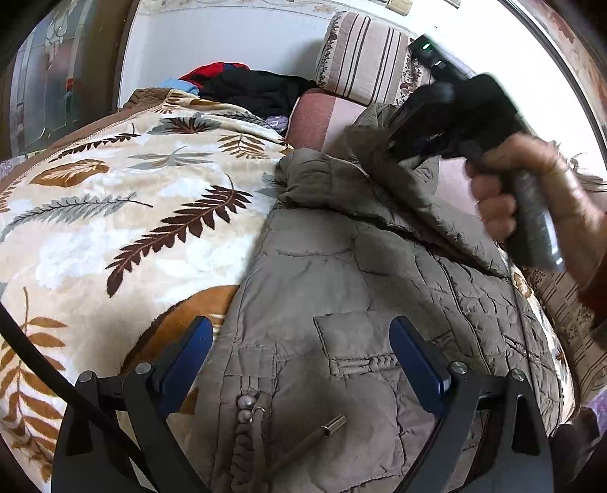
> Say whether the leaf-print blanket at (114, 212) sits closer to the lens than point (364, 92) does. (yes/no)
Yes.
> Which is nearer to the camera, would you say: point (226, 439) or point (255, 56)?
point (226, 439)
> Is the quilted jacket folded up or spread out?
Spread out
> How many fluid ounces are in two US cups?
16 fluid ounces
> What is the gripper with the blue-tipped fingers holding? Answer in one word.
Nothing
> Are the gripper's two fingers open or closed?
They are open
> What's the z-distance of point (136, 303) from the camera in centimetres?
14.8
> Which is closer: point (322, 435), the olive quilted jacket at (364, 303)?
point (322, 435)
